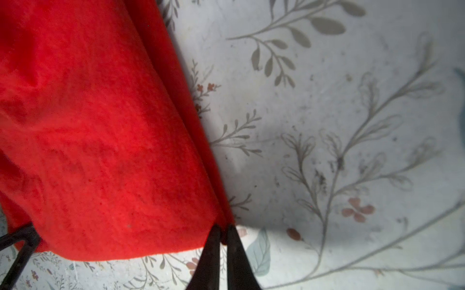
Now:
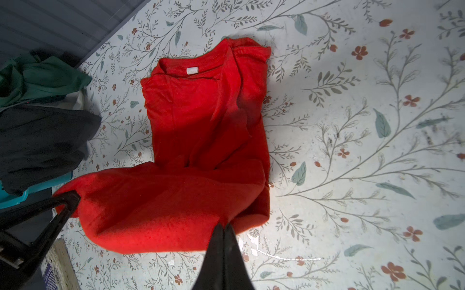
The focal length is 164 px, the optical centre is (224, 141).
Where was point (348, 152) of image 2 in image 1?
[370, 208]
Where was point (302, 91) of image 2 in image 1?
[233, 45]
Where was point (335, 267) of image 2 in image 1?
out of view
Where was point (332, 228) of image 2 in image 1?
out of view
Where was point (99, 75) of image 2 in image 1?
out of view
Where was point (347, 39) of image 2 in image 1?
out of view
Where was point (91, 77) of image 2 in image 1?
out of view
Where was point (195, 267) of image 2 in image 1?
out of view
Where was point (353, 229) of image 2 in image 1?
out of view
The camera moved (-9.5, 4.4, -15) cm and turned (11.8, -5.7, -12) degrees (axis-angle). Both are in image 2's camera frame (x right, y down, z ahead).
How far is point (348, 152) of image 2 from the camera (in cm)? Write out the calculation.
Same point in image 1: (370, 208)
Lens distortion: small
Without the rotation = (370, 208) rotated by (-11.8, 5.7, 12) degrees = (402, 303)
Parallax in y = 303 - 152 = 151 px
Pixels from centre = 303 - 141 = 162 px
Depth = (focal length · move down - pixels from centre · move ahead) / parallax = (164 · 4.4 - 162 · (-15)) / 151 = (721.6 - (-2430)) / 151 = 3151.6 / 151 = 20.9 cm
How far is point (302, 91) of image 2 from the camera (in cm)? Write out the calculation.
Same point in image 1: (233, 45)
Lens distortion: small, but non-square pixels can throw off triangulation
Depth ≈ 23.9 cm
